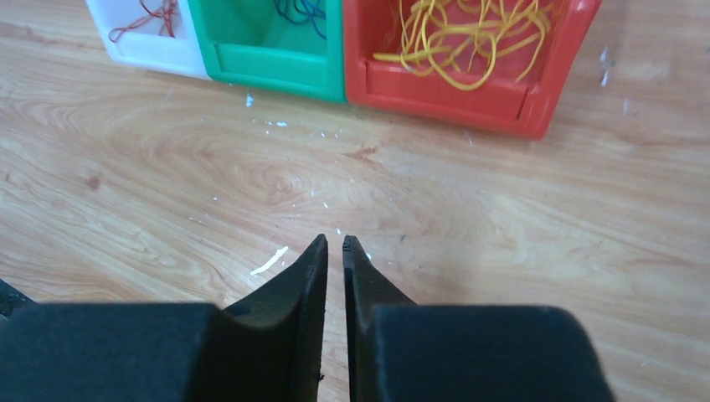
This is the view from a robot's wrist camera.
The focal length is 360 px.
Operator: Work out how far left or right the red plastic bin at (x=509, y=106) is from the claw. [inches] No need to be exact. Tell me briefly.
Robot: From here, 4 inches to the right.
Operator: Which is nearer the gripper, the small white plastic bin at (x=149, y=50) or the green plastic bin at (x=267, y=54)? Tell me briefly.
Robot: The green plastic bin sits closer.
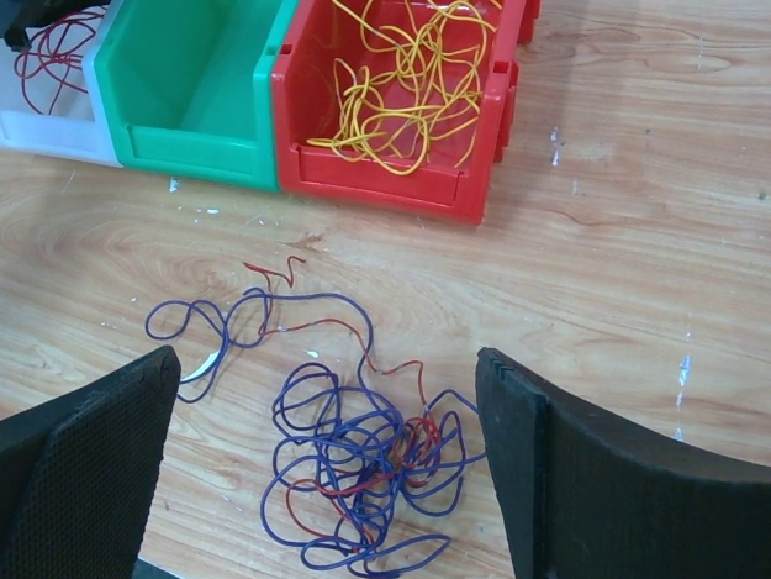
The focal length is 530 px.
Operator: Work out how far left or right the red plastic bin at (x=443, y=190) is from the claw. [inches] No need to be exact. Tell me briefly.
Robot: From here, 2 inches to the right.
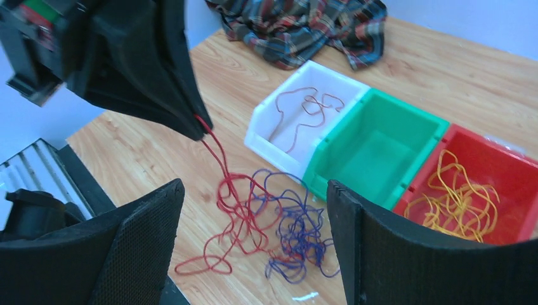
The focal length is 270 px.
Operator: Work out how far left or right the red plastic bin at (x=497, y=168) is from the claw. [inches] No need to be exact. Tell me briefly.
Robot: From here, 12 inches to the right.
